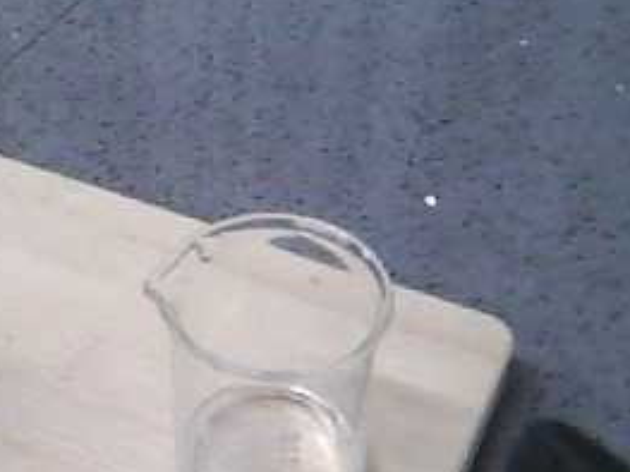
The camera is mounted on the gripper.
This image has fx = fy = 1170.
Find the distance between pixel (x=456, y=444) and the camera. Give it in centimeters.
29.7cm from the camera.
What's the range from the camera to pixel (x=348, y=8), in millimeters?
It's about 491mm away.
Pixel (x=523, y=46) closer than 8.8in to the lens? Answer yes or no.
no
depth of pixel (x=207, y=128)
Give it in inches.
Maybe 16.6in.
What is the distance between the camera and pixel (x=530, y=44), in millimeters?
Estimated at 476mm.
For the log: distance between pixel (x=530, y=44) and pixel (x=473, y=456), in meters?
They're about 0.218m apart.
